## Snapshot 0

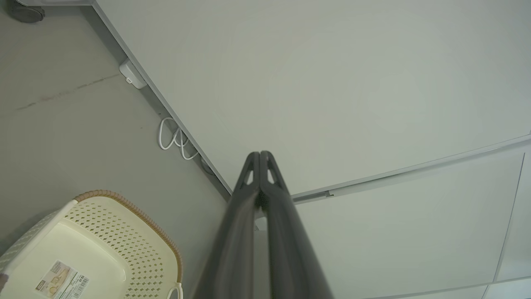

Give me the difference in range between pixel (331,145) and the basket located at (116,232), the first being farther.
Approx. 0.330 m
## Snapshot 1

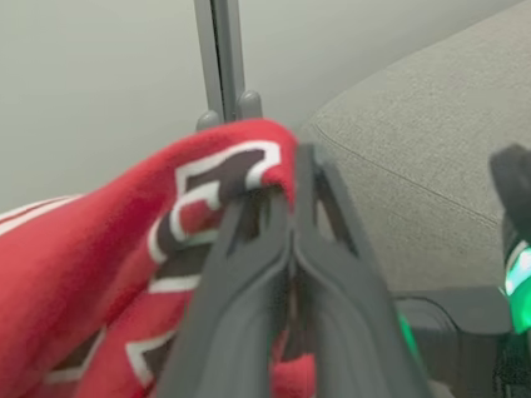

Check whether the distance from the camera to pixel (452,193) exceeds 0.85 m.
Nope
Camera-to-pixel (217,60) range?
Approx. 0.819 m
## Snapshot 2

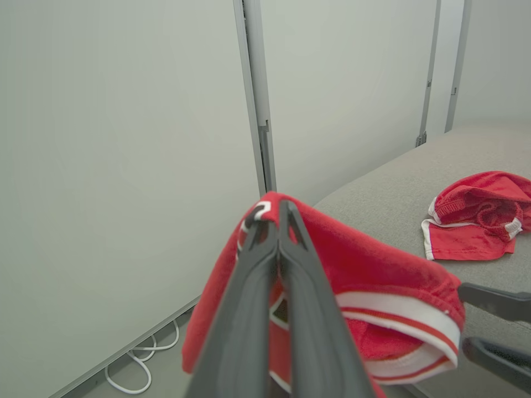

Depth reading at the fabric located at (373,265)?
Approx. 0.123 m
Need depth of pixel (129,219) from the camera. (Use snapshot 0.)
Approx. 0.408 m
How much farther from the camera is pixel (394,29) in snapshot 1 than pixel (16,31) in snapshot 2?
0.660 m
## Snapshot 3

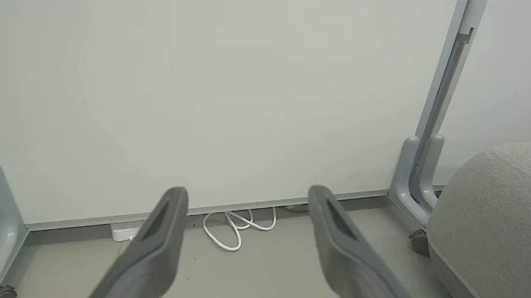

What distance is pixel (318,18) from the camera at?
Approx. 0.639 m
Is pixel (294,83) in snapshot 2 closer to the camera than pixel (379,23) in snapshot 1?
Yep
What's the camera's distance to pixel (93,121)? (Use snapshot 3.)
Approx. 0.618 m
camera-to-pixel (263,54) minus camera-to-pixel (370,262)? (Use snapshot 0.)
Approx. -0.543 m
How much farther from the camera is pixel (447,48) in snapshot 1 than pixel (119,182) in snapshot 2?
0.138 m
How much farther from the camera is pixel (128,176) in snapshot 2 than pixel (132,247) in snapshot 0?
0.113 m
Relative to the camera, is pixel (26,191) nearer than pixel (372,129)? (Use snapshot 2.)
Yep
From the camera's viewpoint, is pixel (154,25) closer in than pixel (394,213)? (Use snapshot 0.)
Yep
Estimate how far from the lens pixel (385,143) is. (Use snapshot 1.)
Approx. 0.562 m
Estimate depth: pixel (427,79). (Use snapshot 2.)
Approx. 1.207 m
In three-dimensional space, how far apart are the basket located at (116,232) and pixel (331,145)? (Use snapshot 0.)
Approx. 0.691 m
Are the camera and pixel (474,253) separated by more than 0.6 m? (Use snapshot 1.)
Nope
